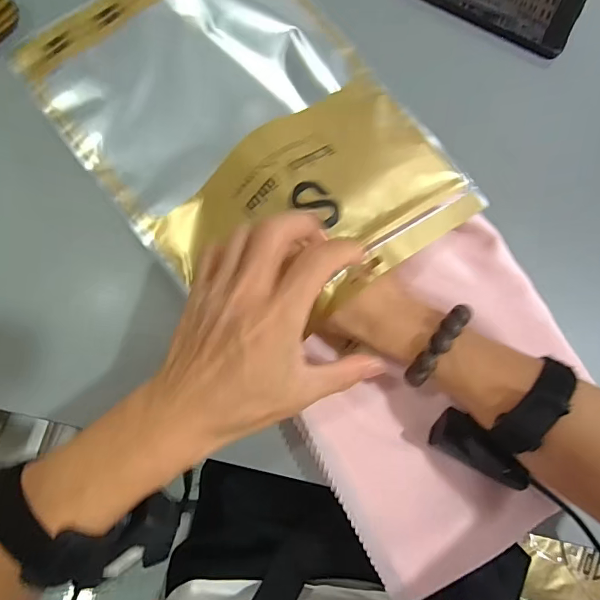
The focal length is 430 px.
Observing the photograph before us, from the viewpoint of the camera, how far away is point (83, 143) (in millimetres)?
372

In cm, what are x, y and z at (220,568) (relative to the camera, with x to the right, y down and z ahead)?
(-7.1, 23.9, 38.0)

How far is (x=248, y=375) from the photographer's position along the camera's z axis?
23.9 centimetres

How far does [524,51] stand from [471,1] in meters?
0.068

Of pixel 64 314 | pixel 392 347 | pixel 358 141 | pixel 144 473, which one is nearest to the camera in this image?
pixel 144 473

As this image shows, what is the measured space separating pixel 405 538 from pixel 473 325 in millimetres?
167

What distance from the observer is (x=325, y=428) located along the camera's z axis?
31.8cm

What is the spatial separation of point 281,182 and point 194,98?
12.3cm

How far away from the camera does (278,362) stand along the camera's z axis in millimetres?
244

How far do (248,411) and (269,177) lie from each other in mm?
182

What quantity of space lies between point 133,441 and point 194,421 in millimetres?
35

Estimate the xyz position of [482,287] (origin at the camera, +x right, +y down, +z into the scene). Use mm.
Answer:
(143, -9, 336)

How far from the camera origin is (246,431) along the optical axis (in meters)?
0.251

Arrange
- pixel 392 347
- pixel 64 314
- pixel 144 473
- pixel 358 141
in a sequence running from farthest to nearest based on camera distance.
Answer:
pixel 64 314
pixel 358 141
pixel 392 347
pixel 144 473

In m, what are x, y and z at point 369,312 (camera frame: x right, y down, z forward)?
(0.048, 0.009, 0.300)

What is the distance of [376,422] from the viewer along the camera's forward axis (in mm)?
331

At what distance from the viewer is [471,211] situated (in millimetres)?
338

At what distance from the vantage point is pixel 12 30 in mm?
381

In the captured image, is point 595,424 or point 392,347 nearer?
point 595,424

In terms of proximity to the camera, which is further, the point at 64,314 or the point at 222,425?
the point at 64,314

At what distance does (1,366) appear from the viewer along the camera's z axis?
44.4 cm

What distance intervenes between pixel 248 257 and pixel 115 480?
0.462ft

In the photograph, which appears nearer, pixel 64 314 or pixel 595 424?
pixel 595 424
